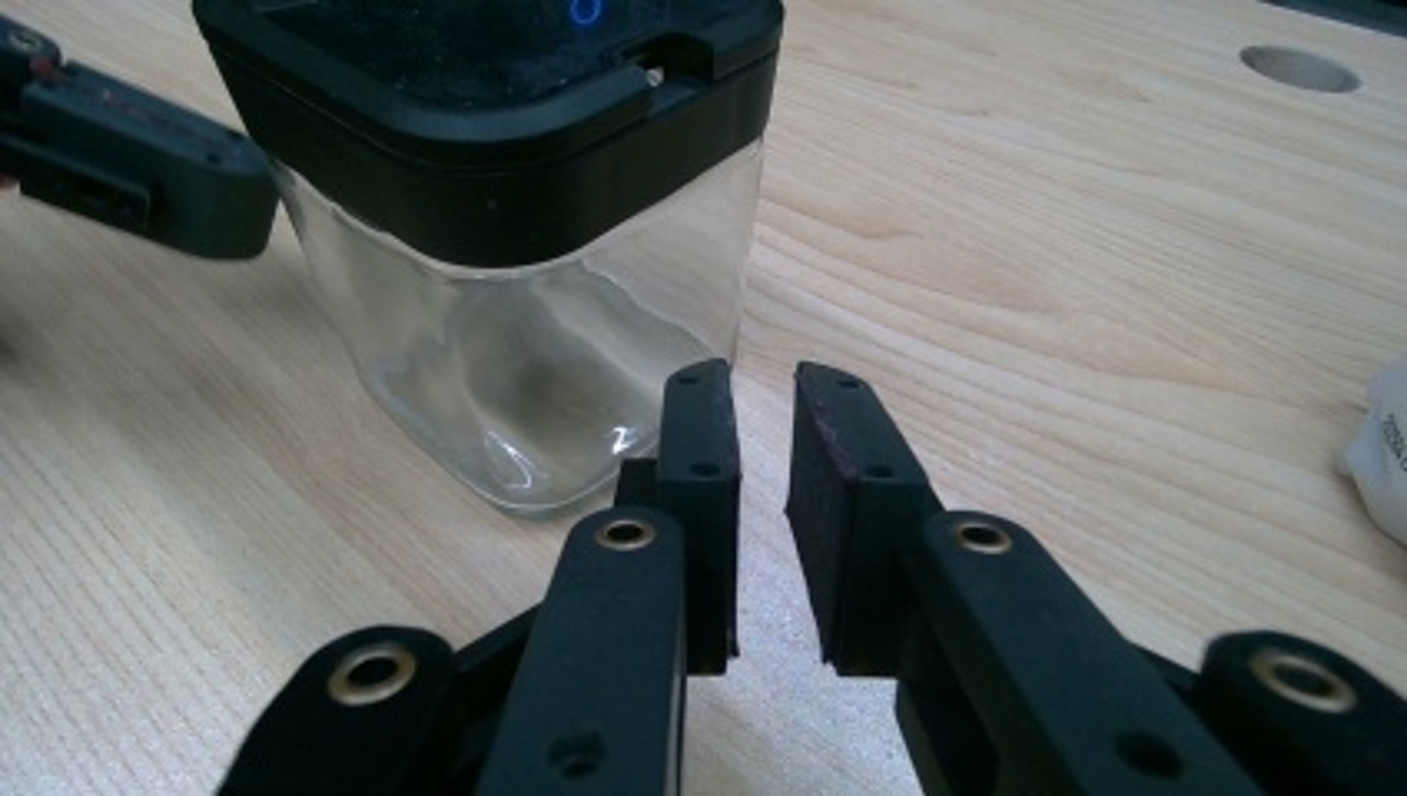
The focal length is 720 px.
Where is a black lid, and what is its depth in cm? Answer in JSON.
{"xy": [496, 124], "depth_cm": 9.6}
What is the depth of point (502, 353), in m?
0.14
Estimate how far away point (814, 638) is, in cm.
13.5
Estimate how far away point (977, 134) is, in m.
0.27
